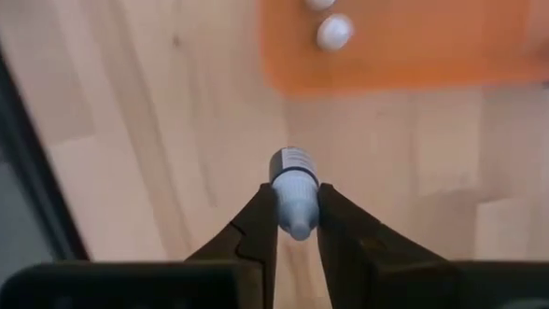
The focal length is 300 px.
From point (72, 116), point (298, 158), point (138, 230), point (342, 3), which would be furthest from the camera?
point (138, 230)

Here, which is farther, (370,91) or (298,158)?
(370,91)

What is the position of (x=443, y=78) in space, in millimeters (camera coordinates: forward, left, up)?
(211, -118, 53)

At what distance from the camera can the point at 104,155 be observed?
0.751 ft

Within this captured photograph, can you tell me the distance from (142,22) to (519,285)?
226 millimetres

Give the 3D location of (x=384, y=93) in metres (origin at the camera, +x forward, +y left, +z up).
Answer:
(0.214, -0.078, 0.043)

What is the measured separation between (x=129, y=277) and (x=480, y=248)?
29.9cm

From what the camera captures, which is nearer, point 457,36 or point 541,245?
point 457,36

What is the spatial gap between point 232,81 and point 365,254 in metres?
0.17

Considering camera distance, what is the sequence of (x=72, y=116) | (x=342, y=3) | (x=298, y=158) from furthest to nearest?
(x=72, y=116) > (x=342, y=3) > (x=298, y=158)

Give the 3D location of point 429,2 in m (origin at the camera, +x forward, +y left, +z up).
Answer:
(0.195, -0.101, 0.099)

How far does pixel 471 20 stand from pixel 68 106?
11.25 inches

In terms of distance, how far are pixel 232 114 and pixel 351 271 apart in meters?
0.17

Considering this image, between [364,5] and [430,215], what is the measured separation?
0.17 meters

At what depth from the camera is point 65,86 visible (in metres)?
0.21

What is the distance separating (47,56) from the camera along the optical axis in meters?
0.21

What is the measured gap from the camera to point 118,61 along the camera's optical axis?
0.678 ft

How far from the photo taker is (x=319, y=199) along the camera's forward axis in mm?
96

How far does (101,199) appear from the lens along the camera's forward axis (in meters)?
0.24

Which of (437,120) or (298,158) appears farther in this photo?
(437,120)

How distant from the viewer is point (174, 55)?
8.09 inches

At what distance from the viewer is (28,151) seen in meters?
0.22

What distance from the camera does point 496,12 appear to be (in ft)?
0.65
